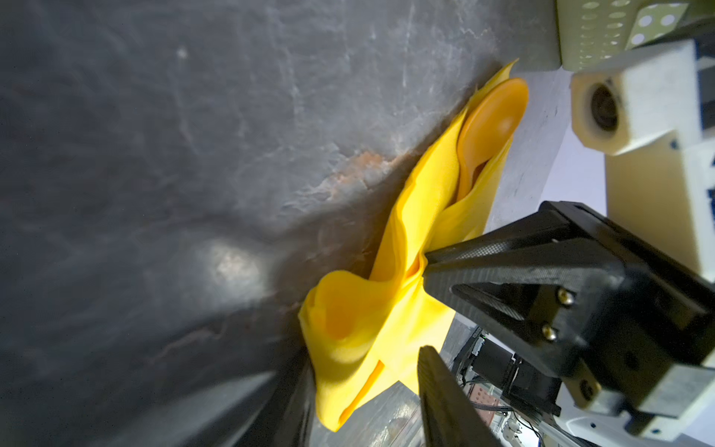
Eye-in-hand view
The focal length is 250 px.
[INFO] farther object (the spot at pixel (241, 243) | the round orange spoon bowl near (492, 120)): The round orange spoon bowl near (492, 120)
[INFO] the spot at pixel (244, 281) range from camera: 6.6 centimeters
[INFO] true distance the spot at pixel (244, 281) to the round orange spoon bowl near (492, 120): 13.3 centimeters
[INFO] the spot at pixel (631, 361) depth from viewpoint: 10.3 centimeters
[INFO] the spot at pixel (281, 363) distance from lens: 8.7 centimeters
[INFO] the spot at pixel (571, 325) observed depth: 11.5 centimeters
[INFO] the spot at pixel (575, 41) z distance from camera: 22.1 centimeters
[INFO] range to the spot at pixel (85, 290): 4.3 centimeters
